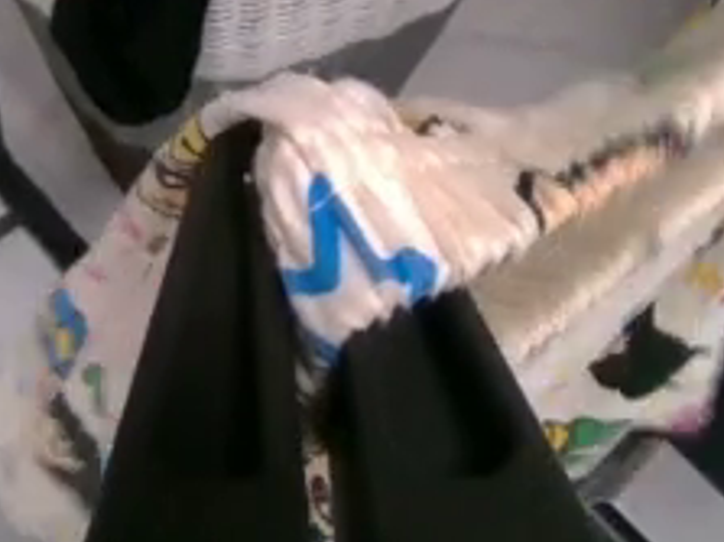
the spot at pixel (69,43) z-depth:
75.3 cm
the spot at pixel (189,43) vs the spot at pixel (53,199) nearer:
The spot at pixel (189,43)
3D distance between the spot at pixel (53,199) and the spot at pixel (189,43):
43.9 cm
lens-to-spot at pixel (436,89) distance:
134.6 cm
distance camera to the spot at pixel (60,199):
116.0 cm
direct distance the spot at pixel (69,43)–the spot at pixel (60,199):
43.5 cm
